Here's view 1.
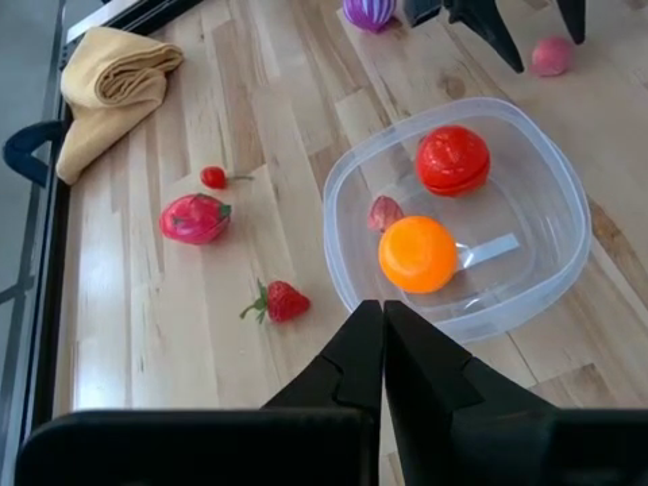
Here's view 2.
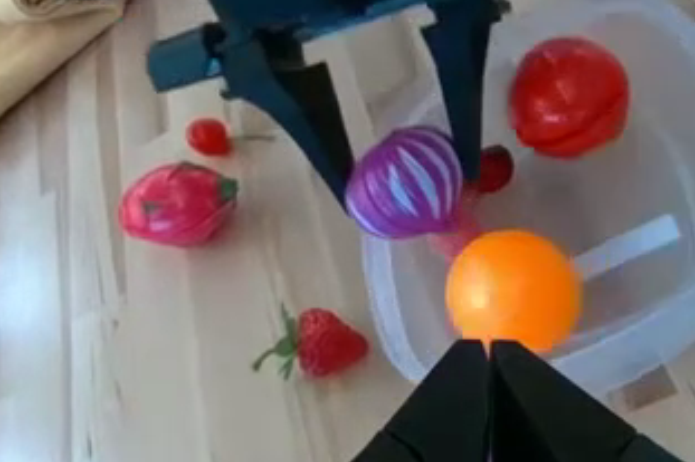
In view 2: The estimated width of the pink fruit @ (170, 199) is 6 cm.
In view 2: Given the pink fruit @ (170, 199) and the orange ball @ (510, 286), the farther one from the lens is the pink fruit.
